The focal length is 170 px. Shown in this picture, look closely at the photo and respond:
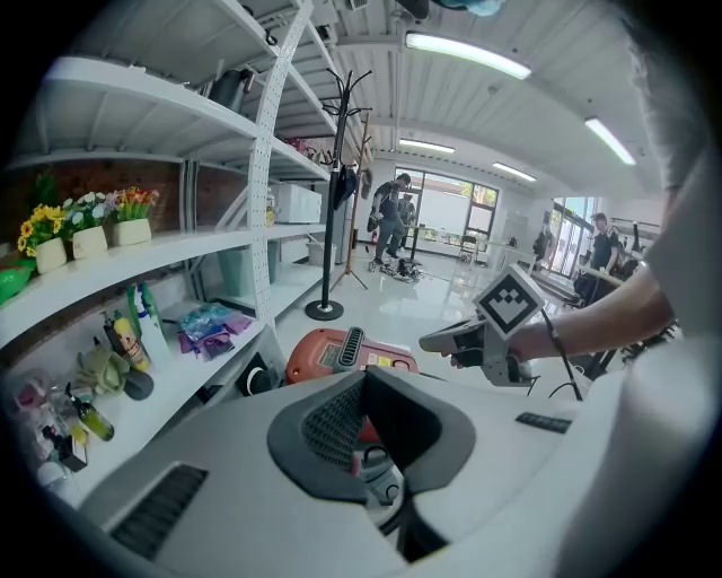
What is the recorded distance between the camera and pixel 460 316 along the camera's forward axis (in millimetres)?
1461

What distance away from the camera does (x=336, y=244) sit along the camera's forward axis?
2.374 m

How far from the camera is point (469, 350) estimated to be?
233mm

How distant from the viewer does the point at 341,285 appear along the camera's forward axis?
180.7 centimetres

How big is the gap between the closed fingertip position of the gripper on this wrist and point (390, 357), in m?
0.249

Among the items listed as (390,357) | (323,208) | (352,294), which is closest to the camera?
(390,357)

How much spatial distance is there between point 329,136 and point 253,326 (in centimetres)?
162.6

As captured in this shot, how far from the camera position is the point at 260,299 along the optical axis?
728 mm

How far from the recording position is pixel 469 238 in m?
3.781

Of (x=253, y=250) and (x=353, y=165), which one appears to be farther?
(x=353, y=165)

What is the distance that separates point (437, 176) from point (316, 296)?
5.058 metres

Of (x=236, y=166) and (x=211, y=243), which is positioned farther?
(x=236, y=166)

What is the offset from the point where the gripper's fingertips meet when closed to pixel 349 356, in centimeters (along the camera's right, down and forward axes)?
(-3.0, 6.1, 15.7)

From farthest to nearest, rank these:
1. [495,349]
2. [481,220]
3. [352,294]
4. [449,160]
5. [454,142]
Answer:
[481,220] > [449,160] > [454,142] > [352,294] > [495,349]

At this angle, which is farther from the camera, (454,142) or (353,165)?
(454,142)

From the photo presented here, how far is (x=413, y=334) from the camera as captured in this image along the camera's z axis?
1132 millimetres

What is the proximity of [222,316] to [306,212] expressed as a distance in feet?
2.917

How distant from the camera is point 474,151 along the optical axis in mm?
3040

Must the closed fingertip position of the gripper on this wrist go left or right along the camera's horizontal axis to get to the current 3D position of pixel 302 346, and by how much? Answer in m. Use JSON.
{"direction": "left", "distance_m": 0.124}

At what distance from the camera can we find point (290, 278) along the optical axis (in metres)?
1.310

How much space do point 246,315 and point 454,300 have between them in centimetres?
194.4

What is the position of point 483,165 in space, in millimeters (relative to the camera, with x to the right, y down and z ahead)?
(3420, -3434, 3614)

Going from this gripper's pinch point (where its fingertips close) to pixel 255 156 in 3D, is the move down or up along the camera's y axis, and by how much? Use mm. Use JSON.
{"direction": "up", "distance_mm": 553}

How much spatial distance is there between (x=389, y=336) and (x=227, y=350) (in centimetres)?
89.4

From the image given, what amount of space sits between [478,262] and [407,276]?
446.1 cm

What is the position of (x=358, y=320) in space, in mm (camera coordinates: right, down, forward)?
(-32, 244, 1221)

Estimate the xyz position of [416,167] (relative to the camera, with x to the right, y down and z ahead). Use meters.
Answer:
(1.577, -3.459, 4.245)
